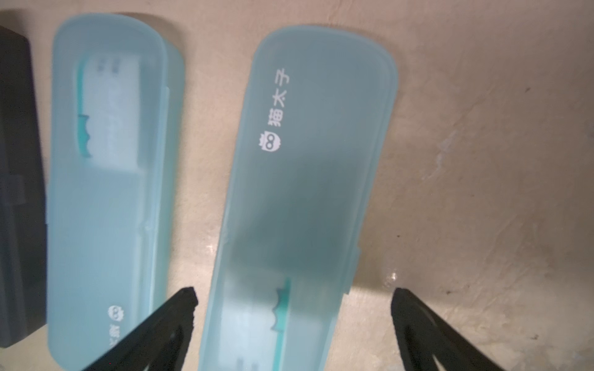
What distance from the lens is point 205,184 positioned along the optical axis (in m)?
0.137

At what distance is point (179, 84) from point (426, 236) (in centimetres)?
17.0

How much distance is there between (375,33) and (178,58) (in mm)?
115

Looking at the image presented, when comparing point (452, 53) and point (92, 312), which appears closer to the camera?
point (452, 53)

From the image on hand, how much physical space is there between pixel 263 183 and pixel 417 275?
105mm

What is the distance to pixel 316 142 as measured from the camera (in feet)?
0.402

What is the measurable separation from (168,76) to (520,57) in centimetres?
18.8

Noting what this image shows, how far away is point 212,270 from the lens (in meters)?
0.142

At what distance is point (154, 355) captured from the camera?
0.231ft

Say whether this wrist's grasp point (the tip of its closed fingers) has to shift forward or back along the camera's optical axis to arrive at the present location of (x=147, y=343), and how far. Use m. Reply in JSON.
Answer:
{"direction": "back", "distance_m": 0.029}

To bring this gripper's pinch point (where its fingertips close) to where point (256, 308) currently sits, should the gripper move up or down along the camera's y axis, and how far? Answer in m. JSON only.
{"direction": "down", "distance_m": 0.023}

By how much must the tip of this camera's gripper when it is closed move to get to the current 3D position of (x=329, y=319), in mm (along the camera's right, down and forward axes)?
(22, 30, 38)

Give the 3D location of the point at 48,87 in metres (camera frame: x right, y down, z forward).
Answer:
(-0.173, -0.064, 0.146)

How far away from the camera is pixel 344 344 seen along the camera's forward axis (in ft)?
0.438

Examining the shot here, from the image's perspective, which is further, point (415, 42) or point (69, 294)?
point (69, 294)

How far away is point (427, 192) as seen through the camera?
0.119m

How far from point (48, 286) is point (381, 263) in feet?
0.725

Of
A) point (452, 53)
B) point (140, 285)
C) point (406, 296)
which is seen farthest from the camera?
point (140, 285)

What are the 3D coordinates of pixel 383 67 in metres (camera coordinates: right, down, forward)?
(0.050, -0.061, 0.116)

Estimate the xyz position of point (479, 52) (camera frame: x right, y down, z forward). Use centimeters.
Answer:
(9.8, -6.5, 10.9)

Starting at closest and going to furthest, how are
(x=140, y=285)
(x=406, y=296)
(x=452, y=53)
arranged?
1. (x=406, y=296)
2. (x=452, y=53)
3. (x=140, y=285)

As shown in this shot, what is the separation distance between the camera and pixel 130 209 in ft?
0.413

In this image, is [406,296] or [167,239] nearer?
[406,296]

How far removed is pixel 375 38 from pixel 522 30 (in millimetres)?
72

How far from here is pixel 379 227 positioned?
0.124 meters

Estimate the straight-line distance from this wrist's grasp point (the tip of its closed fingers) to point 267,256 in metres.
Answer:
0.038

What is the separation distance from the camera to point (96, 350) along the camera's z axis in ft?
0.457
